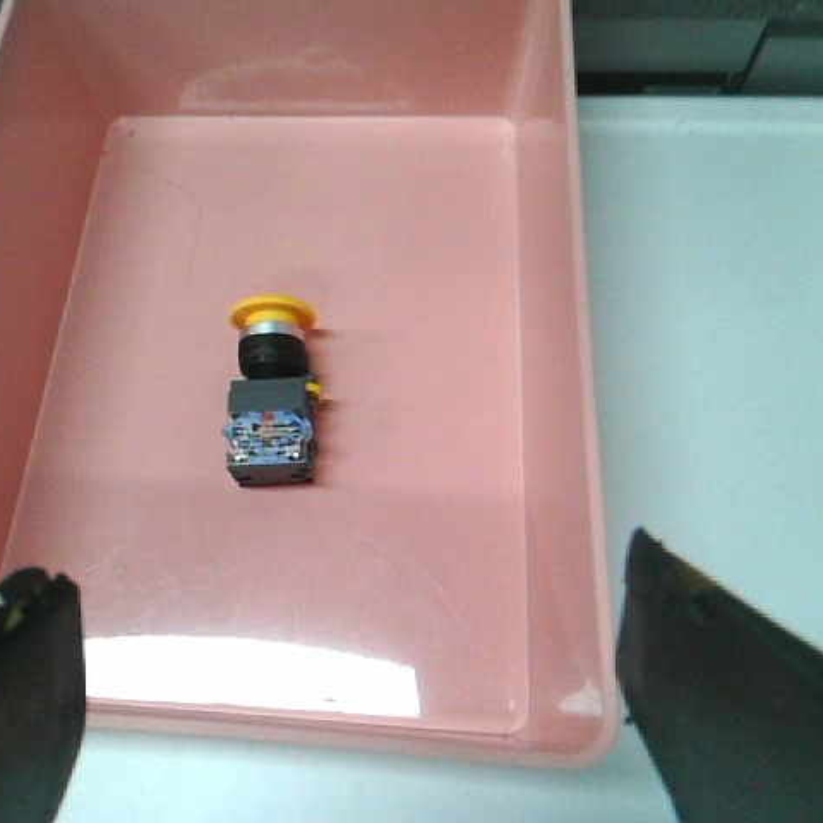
1. To get the tool pointing straight at the pink bin at column 174, row 158, which way do I go and by how much (millimeters)?
86 to the left, 30 up
2. How far is the pink bin at column 174, row 158 from me, looking through this camera (millimeters)? Leave out the unit.
443
